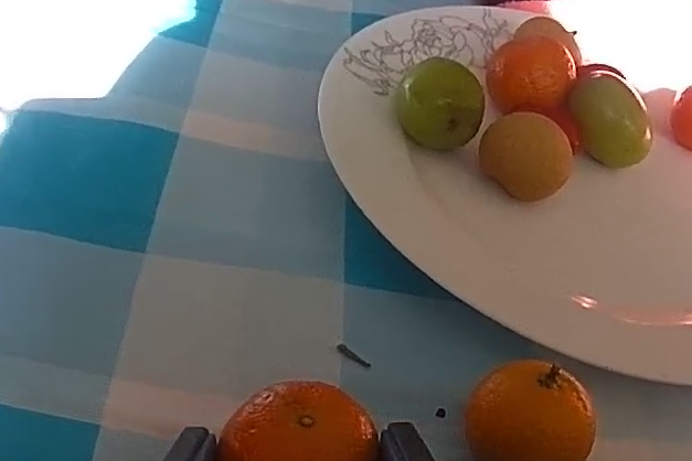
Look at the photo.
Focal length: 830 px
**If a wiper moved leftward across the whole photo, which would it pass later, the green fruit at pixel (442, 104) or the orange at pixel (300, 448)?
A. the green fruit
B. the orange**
B

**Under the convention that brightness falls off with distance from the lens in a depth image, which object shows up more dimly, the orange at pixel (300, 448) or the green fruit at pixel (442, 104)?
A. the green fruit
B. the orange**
A

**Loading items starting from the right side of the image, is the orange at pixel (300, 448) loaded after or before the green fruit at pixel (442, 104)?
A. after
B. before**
A

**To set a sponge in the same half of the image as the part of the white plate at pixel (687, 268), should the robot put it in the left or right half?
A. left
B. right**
B

